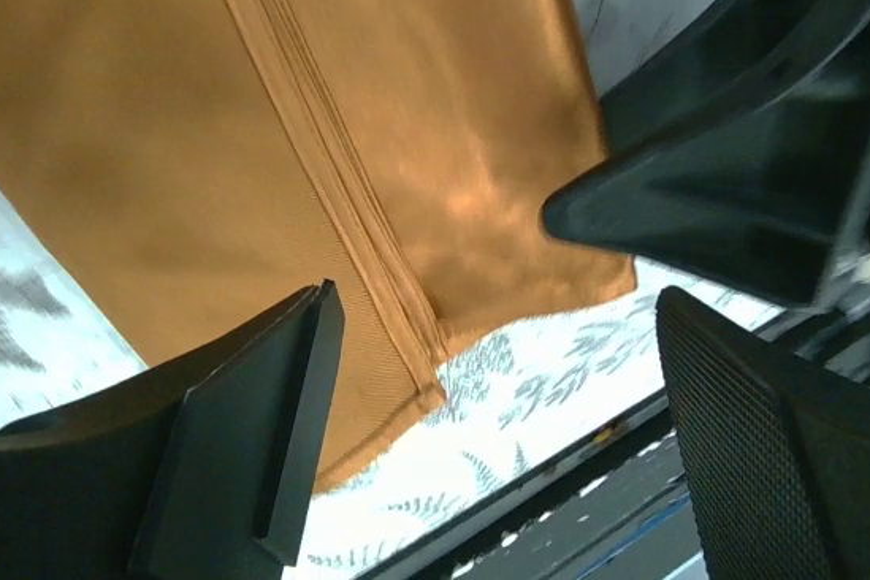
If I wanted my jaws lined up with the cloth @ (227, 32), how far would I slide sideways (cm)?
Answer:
6.8 cm to the left.
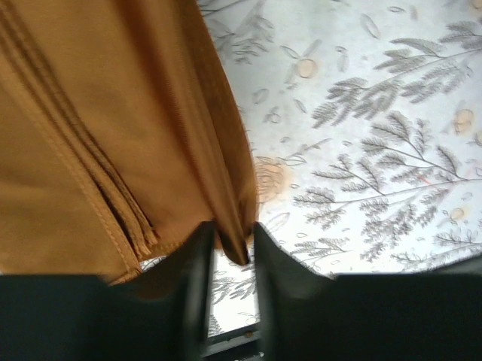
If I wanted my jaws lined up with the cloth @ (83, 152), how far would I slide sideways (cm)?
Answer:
7.1 cm to the left.
